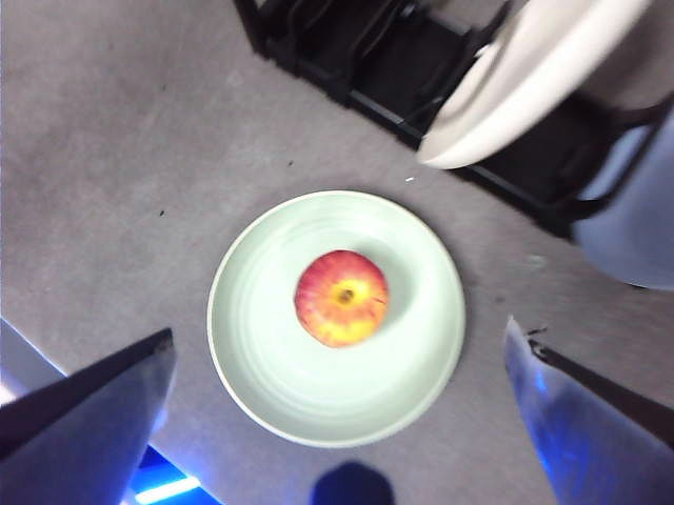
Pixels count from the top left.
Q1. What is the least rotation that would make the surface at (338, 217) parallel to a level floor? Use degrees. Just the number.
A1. 41

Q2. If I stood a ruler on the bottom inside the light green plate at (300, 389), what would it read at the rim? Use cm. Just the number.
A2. 2

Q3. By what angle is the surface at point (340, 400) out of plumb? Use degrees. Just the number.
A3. 83

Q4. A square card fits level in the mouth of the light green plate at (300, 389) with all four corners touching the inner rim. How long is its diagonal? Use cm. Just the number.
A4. 19

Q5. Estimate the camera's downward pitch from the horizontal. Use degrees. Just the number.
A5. 77

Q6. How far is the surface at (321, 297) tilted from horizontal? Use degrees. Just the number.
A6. 5

